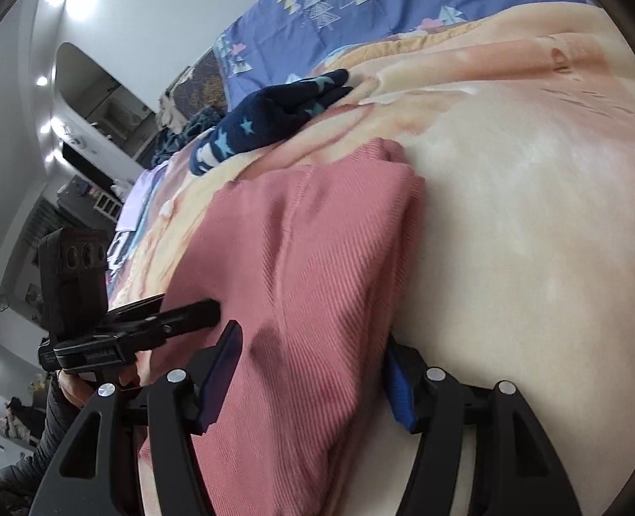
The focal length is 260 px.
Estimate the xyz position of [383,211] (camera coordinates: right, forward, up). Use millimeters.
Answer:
(26, 100, 18)

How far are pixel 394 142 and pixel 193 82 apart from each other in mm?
1374

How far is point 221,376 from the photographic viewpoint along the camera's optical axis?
0.281 feet

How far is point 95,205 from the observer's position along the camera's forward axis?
3.118 m

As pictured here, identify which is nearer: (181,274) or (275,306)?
(275,306)

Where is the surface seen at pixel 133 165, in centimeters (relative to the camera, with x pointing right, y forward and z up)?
(-225.9, 243.9, 115.1)

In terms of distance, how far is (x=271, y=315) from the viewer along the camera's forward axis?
0.380 ft

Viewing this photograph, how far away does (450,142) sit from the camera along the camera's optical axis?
12.6cm

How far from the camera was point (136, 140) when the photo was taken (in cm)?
280.9

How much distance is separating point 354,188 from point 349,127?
125 mm

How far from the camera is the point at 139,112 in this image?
281.3 cm

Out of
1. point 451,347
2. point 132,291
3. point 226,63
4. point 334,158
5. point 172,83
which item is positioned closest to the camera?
point 451,347

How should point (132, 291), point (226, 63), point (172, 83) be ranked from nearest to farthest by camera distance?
point (132, 291) → point (226, 63) → point (172, 83)

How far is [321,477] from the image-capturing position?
0.219ft

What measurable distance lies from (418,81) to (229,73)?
3.239 ft

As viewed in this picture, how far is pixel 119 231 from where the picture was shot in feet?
2.943

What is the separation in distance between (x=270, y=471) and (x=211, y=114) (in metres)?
1.295

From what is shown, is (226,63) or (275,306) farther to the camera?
(226,63)

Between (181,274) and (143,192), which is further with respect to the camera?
(143,192)

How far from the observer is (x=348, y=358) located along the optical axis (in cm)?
8.2

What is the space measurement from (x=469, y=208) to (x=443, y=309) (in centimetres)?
4.8

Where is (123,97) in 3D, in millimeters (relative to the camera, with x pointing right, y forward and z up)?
(-2848, 2453, 2408)

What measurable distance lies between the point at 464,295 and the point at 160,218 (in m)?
0.533
